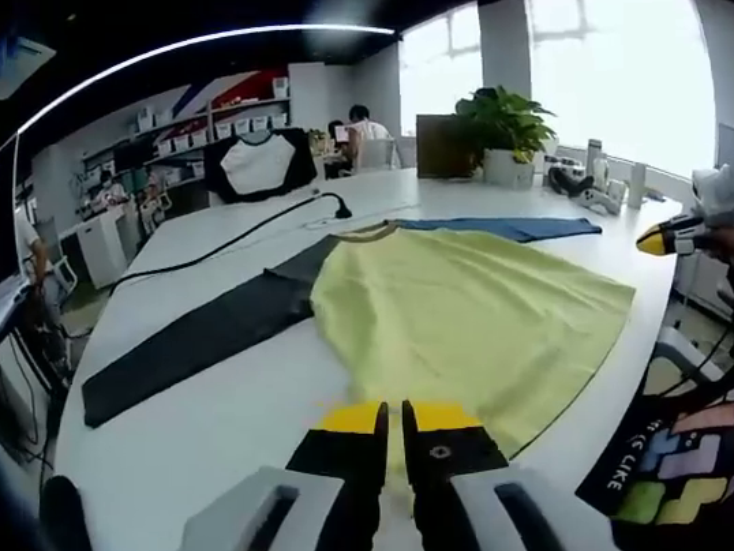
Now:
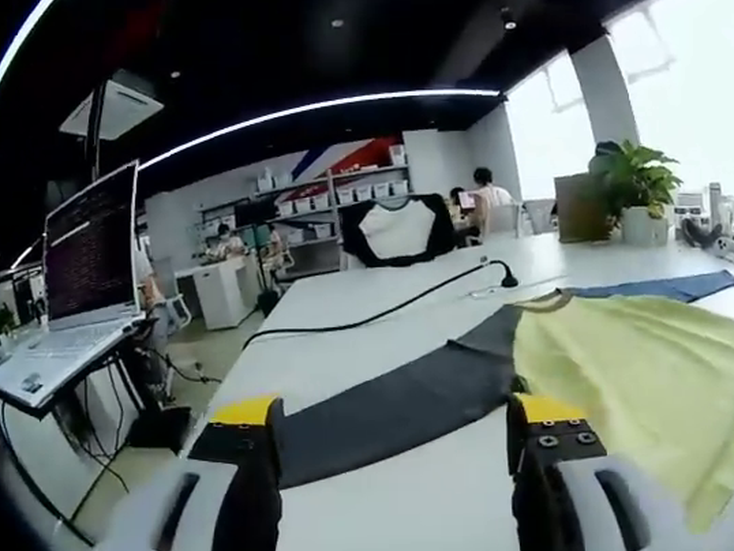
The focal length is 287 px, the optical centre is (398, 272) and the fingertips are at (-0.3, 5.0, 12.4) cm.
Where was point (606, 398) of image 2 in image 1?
[384, 324]
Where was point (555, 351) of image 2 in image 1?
[352, 277]
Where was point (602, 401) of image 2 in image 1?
[378, 326]
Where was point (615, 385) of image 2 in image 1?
[401, 311]
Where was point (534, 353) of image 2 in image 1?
[332, 279]
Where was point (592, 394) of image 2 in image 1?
[371, 319]
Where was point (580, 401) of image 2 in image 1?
[357, 323]
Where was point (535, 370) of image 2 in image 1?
[327, 294]
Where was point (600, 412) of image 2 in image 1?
[373, 336]
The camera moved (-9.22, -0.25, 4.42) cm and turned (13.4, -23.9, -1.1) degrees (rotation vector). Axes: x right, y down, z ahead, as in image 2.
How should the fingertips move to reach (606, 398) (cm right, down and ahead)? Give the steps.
Match in image 1: (384, 324)
Lens distortion: too large to triangulate
Depth ~ 18.3 cm
Right of the camera ~ 18.1 cm
Down from the camera ~ 11.1 cm
From the fingertips = (right, down, depth) - fingertips = (18.1, 11.1, 18.3) - (-0.3, 5.0, 12.4) = (18.4, 6.1, 5.9) cm
Would the fingertips close on that exact spot? no
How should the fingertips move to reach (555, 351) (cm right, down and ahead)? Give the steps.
Match in image 1: (352, 277)
Lens distortion: too large to triangulate
Depth ~ 28.1 cm
Right of the camera ~ 17.8 cm
Down from the camera ~ 8.9 cm
From the fingertips = (right, down, depth) - fingertips = (17.8, 8.9, 28.1) - (-0.3, 5.0, 12.4) = (18.1, 3.9, 15.7) cm
Would the fingertips close on that exact spot? no
